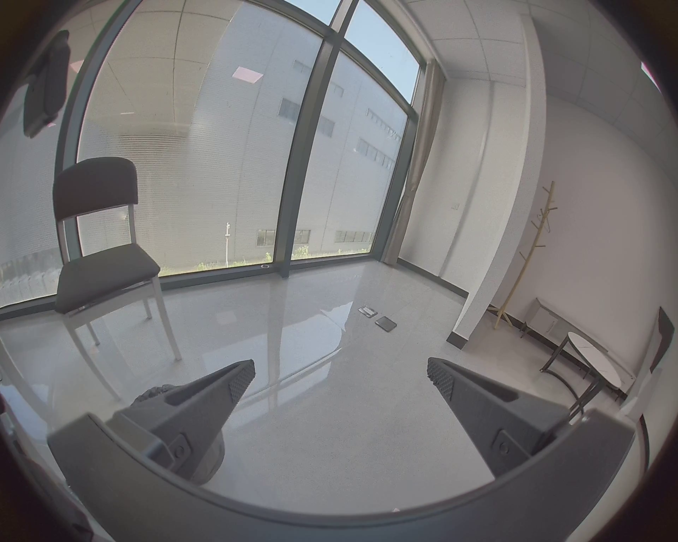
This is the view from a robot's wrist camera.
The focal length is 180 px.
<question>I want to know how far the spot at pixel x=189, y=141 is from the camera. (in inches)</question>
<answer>Looks like 28.9 inches.</answer>
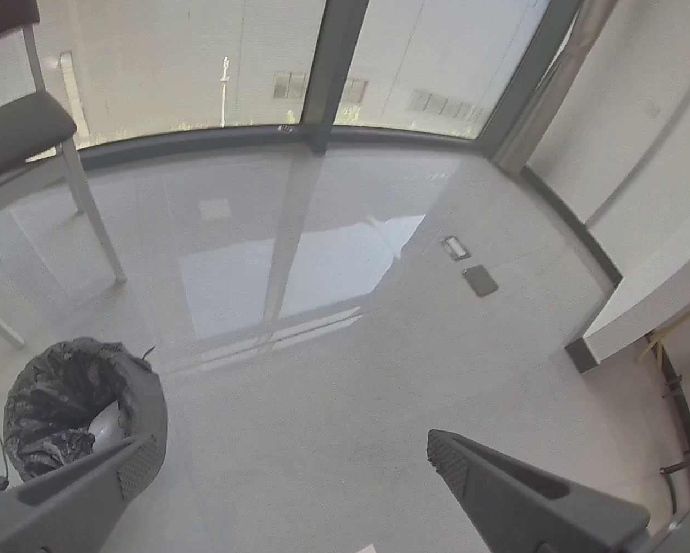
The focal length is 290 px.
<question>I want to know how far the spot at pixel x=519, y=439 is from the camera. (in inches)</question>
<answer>Looks like 29.0 inches.</answer>
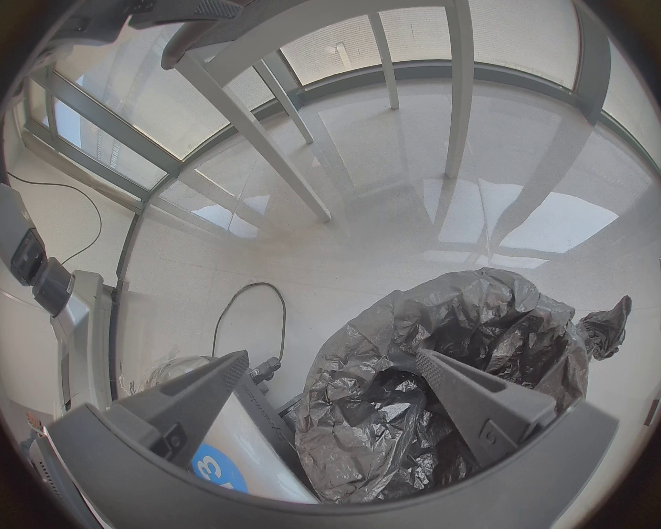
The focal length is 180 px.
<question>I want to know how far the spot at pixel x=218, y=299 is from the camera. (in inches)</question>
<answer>Looks like 21.1 inches.</answer>
